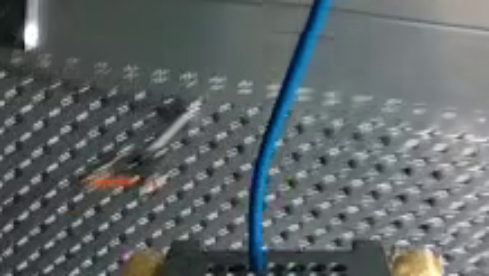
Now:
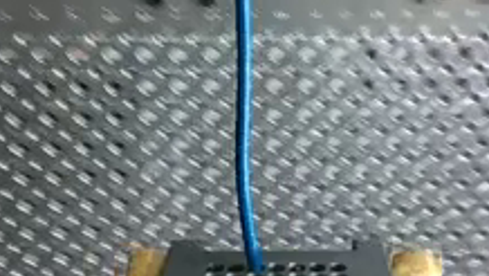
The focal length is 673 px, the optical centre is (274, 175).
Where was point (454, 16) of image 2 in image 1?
out of view
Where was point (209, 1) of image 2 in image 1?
out of view
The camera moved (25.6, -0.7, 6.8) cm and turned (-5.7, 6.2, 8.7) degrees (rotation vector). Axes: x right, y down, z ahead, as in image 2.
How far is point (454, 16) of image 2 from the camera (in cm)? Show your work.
Match in image 1: out of view, so can't triangulate
Depth ~ 41.5 cm
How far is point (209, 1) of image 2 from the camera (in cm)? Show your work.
Match in image 1: out of view, so can't triangulate
Depth ~ 40.0 cm
